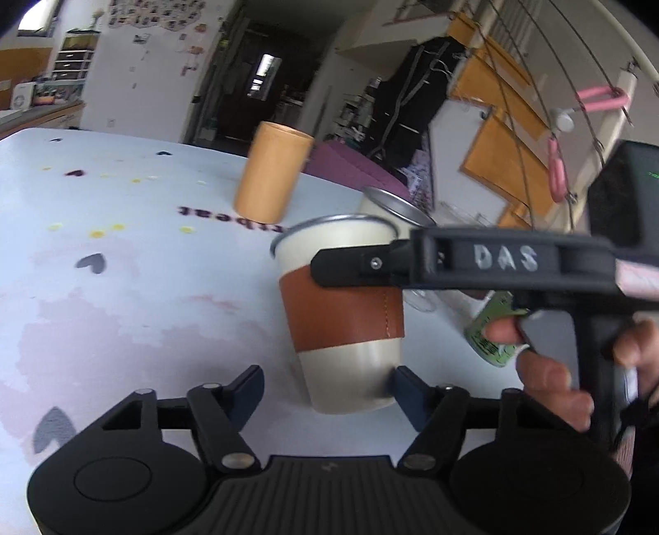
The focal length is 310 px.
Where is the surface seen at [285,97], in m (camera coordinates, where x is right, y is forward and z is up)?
(-0.591, 3.482, 2.745)

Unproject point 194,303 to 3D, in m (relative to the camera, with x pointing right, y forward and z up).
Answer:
(-0.103, 0.221, -0.002)

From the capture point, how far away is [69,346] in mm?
139

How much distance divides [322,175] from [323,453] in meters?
1.37

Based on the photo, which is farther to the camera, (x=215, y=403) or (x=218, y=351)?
(x=218, y=351)

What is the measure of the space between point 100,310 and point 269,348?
129mm

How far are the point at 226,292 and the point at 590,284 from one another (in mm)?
243

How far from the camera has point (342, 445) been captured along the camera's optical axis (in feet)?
0.58

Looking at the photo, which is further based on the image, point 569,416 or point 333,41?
point 333,41

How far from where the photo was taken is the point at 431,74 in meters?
0.90

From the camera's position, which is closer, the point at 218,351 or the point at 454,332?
the point at 218,351

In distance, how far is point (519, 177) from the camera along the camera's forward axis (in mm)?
880

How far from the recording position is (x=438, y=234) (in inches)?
3.39

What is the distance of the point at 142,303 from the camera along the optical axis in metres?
0.20

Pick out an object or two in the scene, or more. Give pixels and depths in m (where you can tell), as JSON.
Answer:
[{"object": "orange tumbler", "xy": [272, 173], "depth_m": 0.337}, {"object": "brown sleeve", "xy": [342, 313], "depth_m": 0.131}, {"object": "pale table", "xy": [124, 288], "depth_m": 0.197}, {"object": "green can", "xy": [489, 348]}]

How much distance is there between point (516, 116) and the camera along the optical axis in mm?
949

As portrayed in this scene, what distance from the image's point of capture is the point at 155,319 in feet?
0.63

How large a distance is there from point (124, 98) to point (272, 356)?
297.2cm
